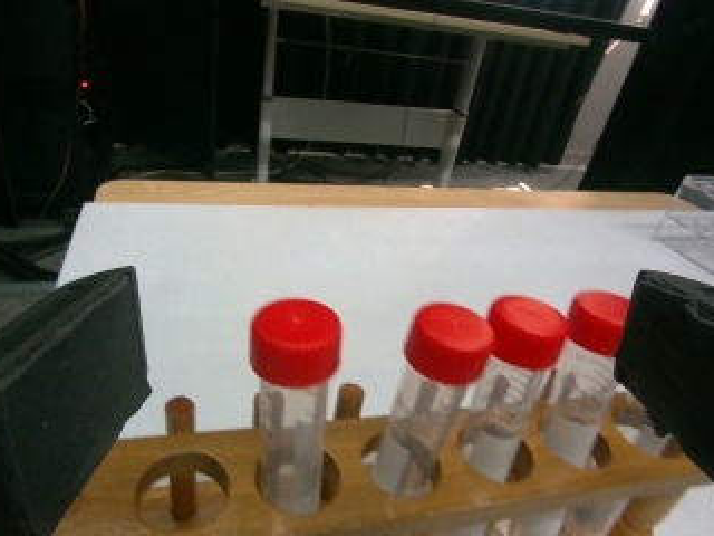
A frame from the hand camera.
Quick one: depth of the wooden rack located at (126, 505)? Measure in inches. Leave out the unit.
4.6
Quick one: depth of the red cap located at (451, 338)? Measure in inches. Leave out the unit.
4.3
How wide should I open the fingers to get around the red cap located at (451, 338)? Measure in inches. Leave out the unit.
0.7
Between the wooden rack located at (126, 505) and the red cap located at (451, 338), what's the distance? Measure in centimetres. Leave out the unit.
8.8
